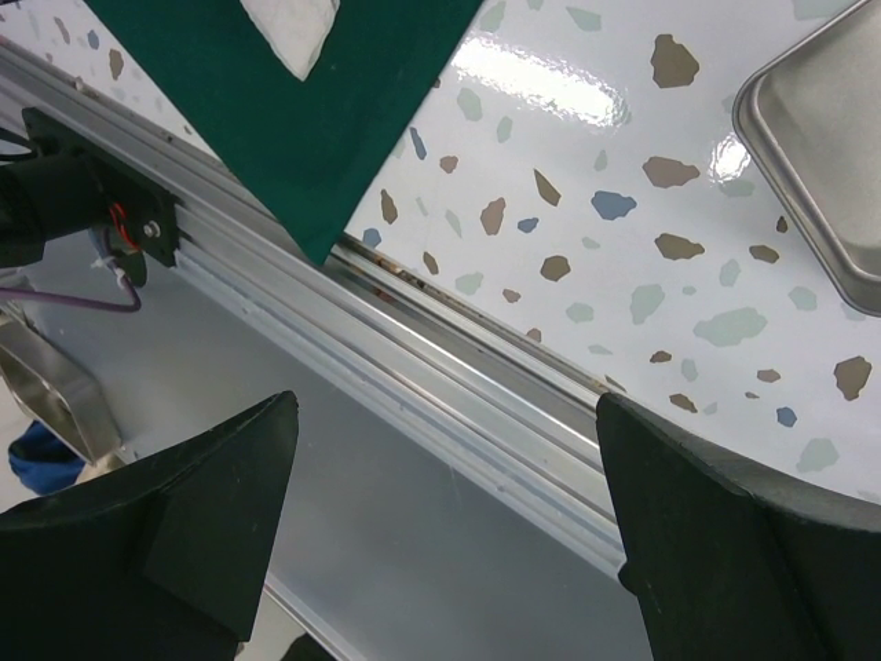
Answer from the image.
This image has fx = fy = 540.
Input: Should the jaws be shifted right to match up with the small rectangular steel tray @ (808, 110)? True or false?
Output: True
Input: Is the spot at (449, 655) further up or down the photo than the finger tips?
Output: The spot at (449, 655) is further down in the photo.
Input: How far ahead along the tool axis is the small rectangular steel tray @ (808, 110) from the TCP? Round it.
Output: 4 inches or so.
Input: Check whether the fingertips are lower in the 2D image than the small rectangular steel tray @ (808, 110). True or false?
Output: True.
